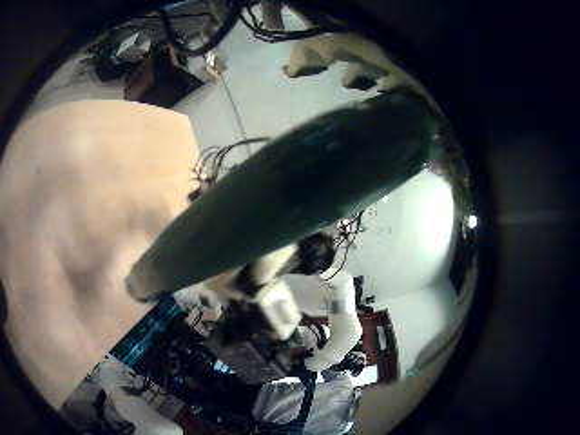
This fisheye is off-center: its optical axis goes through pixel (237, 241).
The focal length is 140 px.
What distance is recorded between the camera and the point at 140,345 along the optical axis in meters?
0.331

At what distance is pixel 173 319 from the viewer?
0.476m

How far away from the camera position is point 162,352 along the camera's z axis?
1.242 feet

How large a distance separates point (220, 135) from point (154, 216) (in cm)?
100.0

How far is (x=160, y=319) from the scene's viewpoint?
1.401 ft

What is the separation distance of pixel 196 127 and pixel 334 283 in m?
1.482

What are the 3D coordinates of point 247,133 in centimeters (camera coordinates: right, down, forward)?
(9.0, -86.6, 90.2)

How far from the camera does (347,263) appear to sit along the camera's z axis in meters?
1.040

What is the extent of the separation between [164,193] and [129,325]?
0.460 metres

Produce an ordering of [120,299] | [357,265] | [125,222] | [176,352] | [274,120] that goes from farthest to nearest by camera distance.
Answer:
[357,265], [274,120], [176,352], [125,222], [120,299]

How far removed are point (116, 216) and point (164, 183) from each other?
223 millimetres

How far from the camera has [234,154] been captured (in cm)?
101.2

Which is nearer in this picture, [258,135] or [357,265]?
[258,135]

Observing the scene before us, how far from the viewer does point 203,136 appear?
1012 mm

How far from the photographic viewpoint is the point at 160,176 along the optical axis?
0.439 metres

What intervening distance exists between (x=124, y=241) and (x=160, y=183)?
0.251 m

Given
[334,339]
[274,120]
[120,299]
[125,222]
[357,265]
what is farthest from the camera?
[357,265]

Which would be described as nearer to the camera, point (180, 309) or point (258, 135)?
point (180, 309)

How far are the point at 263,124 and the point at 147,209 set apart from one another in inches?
40.89

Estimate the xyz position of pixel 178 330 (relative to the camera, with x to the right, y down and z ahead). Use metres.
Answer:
(-0.244, 0.381, 0.482)

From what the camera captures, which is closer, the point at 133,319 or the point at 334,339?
the point at 334,339

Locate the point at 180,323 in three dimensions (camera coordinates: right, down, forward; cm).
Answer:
(-24.0, 35.6, 50.3)

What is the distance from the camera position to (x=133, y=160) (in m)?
0.335
